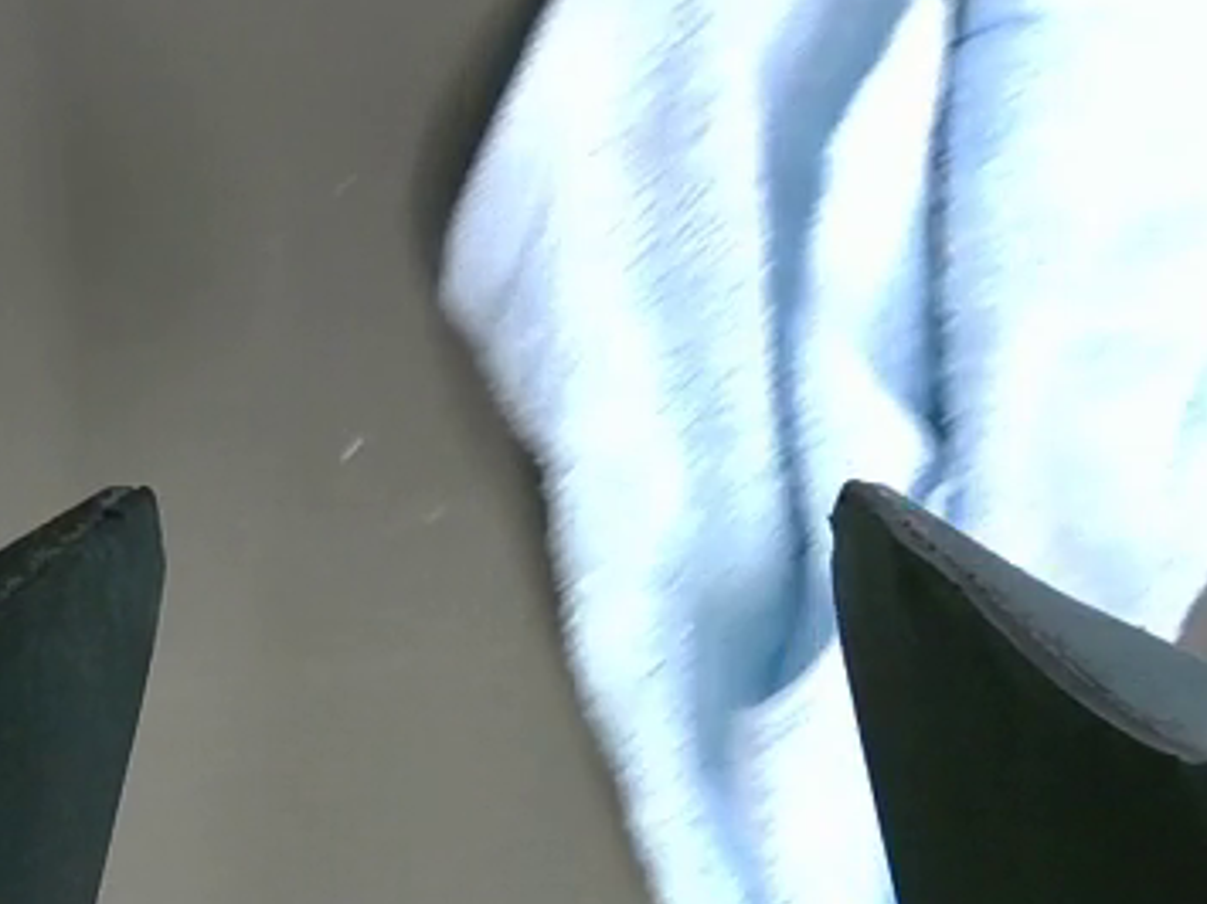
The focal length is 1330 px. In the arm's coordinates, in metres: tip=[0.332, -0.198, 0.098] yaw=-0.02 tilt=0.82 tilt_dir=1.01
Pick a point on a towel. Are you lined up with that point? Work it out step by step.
Towel: at (1021, 246)
Where the gripper would land if it went straight down: (263, 387)
Gap right in the picture ≈ 0.145 m
Gap up in the picture ≈ 0.017 m
Picture right, in the arm's axes = (cos(yaw), sin(yaw)) = (cos(-0.02), sin(-0.02)) = (1.000, -0.020)
Picture up, in the arm's axes = (-sin(yaw), cos(yaw)) = (0.020, 1.000)
Move = gap right · picture right + gap up · picture up = 0.145 · (1.000, -0.020) + 0.017 · (0.020, 1.000) = (0.145, 0.014) m
Target = tip + move = (0.332, -0.198) + (0.145, 0.014) = (0.477, -0.184) m
Length of the move = √(0.145² + 0.014²) = 0.146 m
Lined up (within 0.02 m)? 0.146 ≥ 0.02, so no
